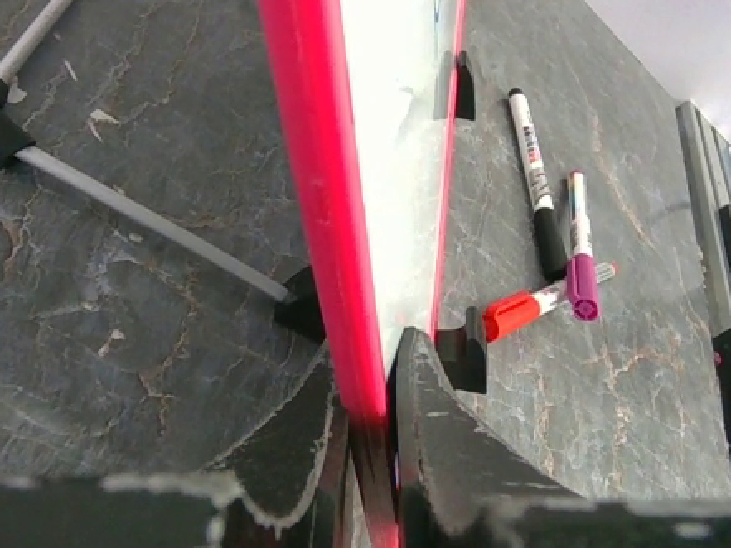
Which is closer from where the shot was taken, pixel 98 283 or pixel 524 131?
pixel 98 283

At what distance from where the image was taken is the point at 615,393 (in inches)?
13.09

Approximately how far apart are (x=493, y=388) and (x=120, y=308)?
144mm

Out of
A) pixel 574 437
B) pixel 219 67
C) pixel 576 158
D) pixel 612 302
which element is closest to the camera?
pixel 219 67

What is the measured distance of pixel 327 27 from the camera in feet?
0.210

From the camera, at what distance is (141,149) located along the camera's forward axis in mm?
218

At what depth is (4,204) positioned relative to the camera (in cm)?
17.9

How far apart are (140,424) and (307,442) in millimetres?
95

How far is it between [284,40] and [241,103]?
20.4 centimetres

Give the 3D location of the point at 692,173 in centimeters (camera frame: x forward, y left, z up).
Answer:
(65.6, -30.4, 9.4)

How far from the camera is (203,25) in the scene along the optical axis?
0.269 metres

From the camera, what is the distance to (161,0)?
0.849 feet

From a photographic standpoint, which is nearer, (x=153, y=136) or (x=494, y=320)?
(x=153, y=136)

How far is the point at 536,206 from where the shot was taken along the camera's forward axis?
0.367 m

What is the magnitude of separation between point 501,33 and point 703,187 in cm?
26.7

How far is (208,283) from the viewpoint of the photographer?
20.9cm

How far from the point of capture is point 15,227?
0.178m

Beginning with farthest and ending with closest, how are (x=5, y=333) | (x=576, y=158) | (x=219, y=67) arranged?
(x=576, y=158), (x=219, y=67), (x=5, y=333)

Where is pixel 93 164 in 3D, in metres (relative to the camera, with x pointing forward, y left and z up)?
(0.203, 0.076, 0.031)

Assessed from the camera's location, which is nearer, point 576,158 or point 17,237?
point 17,237

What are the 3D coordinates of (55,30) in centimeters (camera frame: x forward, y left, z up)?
(21.9, 9.5, 7.4)

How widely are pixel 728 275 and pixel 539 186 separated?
0.247 metres

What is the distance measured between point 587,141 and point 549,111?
0.131 ft
